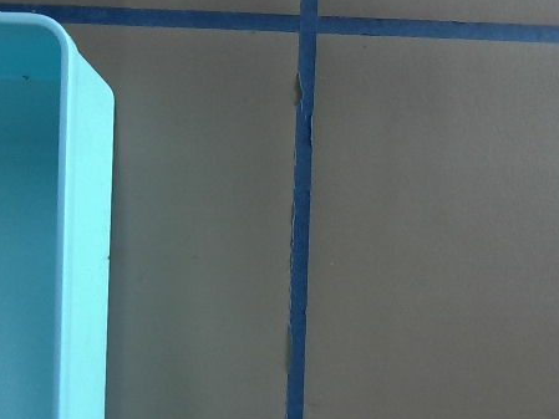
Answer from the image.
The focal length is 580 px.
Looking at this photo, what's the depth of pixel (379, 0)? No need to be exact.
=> 34 cm
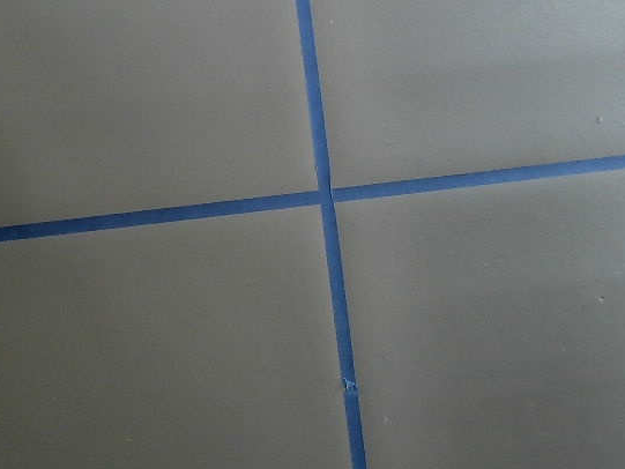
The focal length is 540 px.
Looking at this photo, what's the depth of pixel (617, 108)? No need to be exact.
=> 40 cm
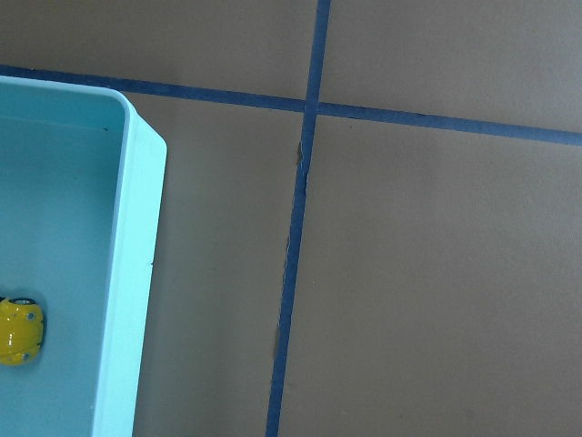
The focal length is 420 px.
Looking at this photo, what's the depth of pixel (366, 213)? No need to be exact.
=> 34 cm
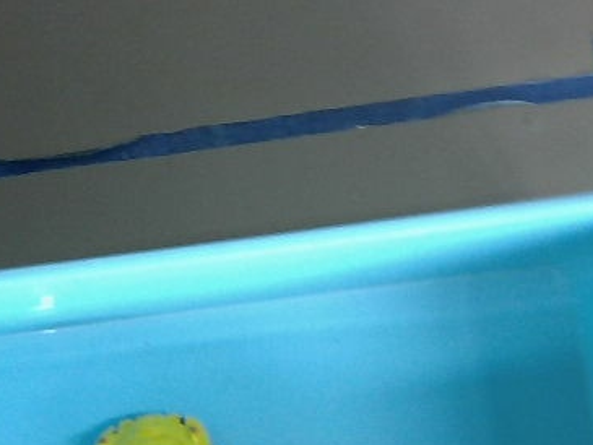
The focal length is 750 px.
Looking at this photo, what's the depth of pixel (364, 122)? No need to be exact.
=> 31 cm
